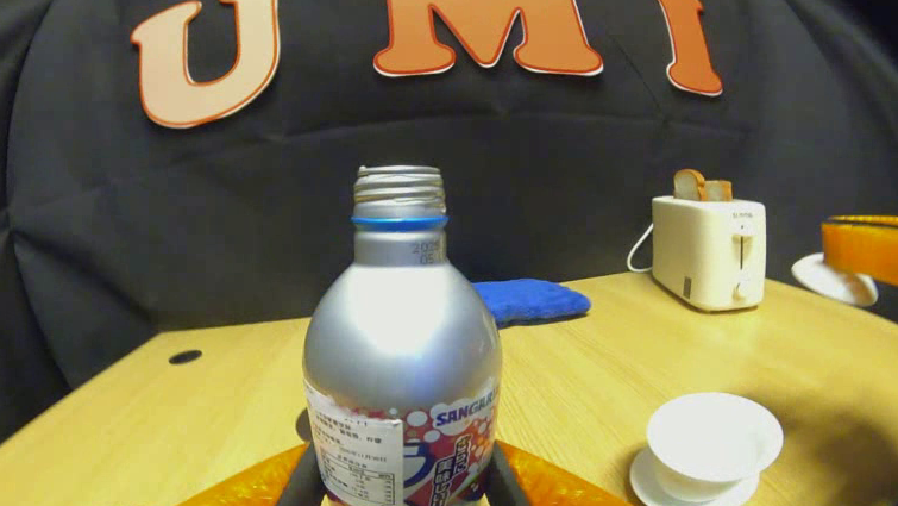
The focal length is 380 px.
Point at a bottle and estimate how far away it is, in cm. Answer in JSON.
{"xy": [403, 343], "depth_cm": 9.3}
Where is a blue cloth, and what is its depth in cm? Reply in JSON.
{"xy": [525, 301], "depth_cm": 49.1}
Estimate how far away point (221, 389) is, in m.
0.38
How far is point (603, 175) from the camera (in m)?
0.55
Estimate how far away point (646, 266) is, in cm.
61.5
